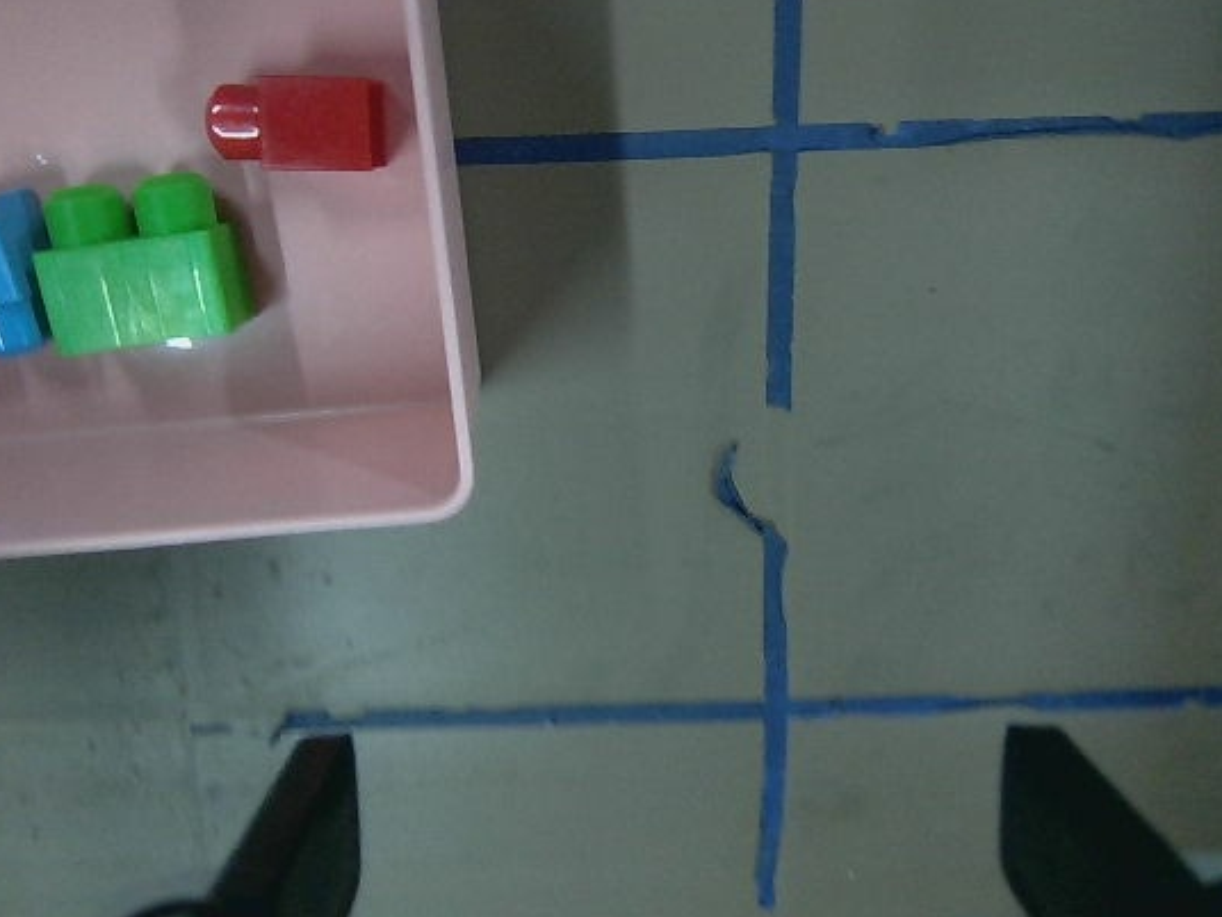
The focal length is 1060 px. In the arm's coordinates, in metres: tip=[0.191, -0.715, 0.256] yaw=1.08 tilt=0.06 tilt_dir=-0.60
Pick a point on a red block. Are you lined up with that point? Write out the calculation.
Red block: at (288, 122)
Spot straight below the gripper: (631, 403)
Offset right in the picture ≈ -0.115 m
Offset up in the picture ≈ 0.106 m
Picture right, in the arm's axes = (cos(yaw), sin(yaw)) = (cos(1.08), sin(1.08)) = (0.471, 0.882)
Picture up, in the arm's axes = (-sin(yaw), cos(yaw)) = (-0.882, 0.471)
Move = offset right × picture right + offset up × picture up = -0.115 × (0.471, 0.882) + 0.106 × (-0.882, 0.471) = (-0.148, -0.052) m
Goal = tip + move = (0.191, -0.715) + (-0.148, -0.052) = (0.043, -0.767) m
Distance to move = √((-0.148)² + (-0.052)²) = 0.157 m
Lined up (within 0.02 m)? 0.157 ≥ 0.02, so no
